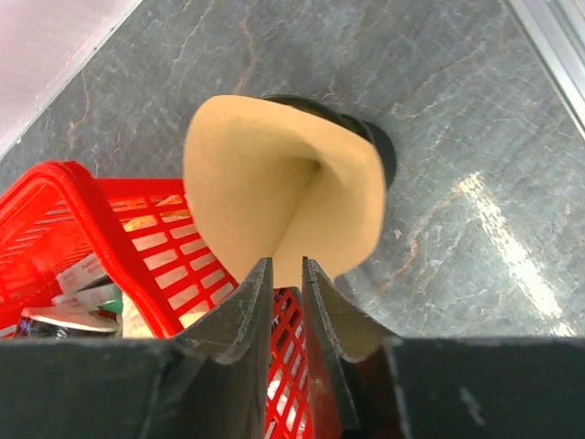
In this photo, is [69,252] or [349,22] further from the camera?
[69,252]

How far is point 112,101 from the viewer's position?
0.50 metres

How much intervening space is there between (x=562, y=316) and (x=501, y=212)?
4.67 inches

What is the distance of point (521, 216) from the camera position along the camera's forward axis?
37.4 cm

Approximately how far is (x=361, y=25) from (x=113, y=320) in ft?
1.42

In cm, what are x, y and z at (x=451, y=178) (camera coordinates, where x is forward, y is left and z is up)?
(38.8, -15.6, 4.0)

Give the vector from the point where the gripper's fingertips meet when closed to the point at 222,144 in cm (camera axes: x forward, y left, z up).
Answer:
(7.1, 3.7, 6.0)

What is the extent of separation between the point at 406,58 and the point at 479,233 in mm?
186

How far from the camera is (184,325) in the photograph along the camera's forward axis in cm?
27.2

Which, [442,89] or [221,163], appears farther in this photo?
[442,89]

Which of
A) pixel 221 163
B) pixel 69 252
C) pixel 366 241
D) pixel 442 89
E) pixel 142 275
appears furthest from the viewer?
pixel 69 252

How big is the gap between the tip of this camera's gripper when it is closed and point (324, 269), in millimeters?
63

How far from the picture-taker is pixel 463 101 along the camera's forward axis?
14.54 inches

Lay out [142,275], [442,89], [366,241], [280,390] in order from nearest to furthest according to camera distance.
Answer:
1. [366,241]
2. [142,275]
3. [280,390]
4. [442,89]

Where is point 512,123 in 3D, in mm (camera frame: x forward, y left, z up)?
(360, -202, 89)

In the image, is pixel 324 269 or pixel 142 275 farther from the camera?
pixel 142 275

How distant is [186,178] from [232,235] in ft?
0.13

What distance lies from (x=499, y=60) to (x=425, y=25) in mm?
75

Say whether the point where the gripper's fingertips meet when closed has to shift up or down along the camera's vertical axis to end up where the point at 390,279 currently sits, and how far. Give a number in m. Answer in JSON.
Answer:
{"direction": "down", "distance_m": 0.048}

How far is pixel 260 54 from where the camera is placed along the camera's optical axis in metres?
0.42

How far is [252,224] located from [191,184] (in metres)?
0.04

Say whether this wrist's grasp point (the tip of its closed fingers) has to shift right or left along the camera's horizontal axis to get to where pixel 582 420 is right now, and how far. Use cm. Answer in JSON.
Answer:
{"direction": "right", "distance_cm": 2.5}

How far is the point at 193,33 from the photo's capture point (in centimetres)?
44.6

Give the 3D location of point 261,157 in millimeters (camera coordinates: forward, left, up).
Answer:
(239, 18, 37)

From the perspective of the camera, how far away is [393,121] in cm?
39.4

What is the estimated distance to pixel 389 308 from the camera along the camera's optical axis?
43.9 centimetres

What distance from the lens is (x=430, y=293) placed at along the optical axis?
1.377ft
